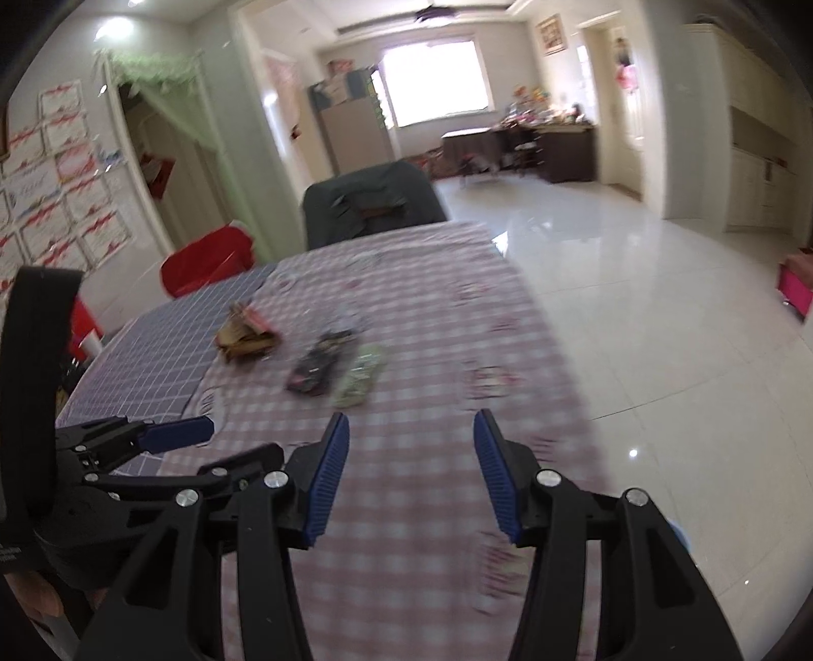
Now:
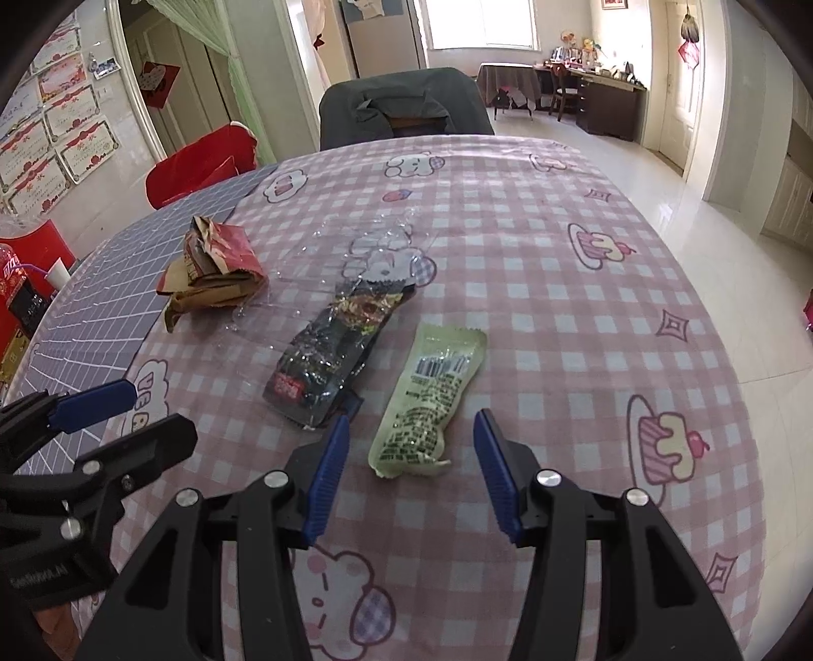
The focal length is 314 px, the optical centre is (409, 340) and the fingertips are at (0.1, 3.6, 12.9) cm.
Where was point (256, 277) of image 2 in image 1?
[275, 336]
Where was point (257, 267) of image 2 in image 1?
[275, 331]
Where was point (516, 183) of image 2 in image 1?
[425, 264]
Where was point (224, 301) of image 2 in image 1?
[258, 350]
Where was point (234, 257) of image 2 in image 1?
[261, 326]
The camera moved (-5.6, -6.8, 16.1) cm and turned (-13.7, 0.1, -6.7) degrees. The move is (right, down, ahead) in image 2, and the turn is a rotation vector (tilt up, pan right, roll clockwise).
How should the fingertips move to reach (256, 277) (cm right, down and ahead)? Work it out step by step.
In image 1: (275, 336)
Lens distortion: too large to triangulate
Depth by eye ≈ 18.5 cm
Right of the camera ≈ -10.0 cm
Down from the camera ≈ -4.1 cm
Offset = (right, down, depth) − fingertips = (-10.0, -4.1, 18.5) − (0.1, 3.6, 12.9) = (-10.1, -7.7, 5.6) cm
Between the fingers? no
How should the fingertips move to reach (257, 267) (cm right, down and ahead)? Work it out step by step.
In image 1: (275, 331)
Lens distortion: too large to triangulate
Depth by eye ≈ 19.9 cm
Right of the camera ≈ -10.8 cm
Down from the camera ≈ -5.2 cm
Offset = (right, down, depth) − fingertips = (-10.8, -5.2, 19.9) − (0.1, 3.6, 12.9) = (-10.9, -8.8, 7.0) cm
Between the fingers? no
